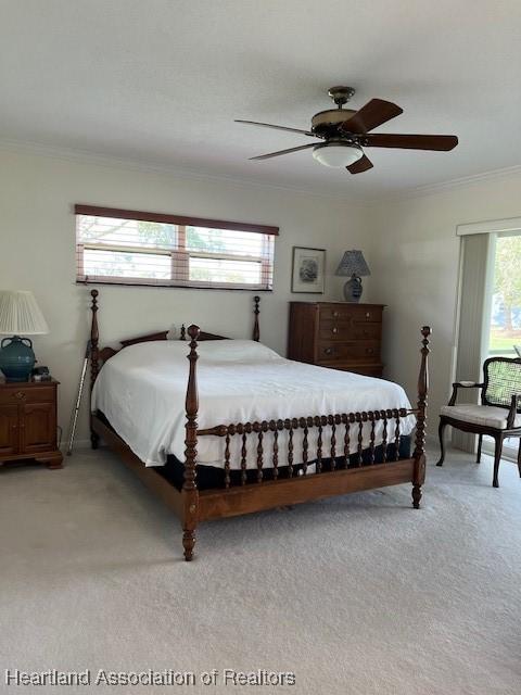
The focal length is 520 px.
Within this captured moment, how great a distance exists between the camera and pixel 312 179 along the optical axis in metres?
5.00

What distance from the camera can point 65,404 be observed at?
4.48 meters

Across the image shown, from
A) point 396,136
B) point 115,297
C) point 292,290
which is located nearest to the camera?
point 396,136

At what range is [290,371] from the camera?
396 cm

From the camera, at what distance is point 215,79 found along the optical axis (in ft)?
9.10

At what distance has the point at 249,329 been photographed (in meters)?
5.25

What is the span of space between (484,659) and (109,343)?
11.8ft

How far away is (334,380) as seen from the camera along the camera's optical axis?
3541 millimetres

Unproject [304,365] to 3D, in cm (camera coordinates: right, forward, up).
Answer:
(37, 442, -15)

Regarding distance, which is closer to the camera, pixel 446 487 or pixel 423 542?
pixel 423 542

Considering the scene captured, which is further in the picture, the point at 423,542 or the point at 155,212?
the point at 155,212

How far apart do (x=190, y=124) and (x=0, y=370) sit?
7.48 feet

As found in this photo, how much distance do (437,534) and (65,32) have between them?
3.20 meters

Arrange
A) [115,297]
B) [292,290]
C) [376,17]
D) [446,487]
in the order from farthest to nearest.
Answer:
[292,290] → [115,297] → [446,487] → [376,17]

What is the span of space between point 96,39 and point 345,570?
2.78 metres

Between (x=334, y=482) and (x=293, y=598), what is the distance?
0.88 metres

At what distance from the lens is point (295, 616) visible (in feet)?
7.26

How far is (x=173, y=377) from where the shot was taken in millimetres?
3484

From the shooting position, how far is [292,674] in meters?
1.87

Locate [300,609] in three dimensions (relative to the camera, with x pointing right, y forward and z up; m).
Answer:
(0.17, 2.26, -1.13)

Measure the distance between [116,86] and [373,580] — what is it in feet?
9.56

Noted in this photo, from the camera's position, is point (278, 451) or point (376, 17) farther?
point (278, 451)

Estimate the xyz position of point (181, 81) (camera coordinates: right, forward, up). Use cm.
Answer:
(-42, 281, 143)
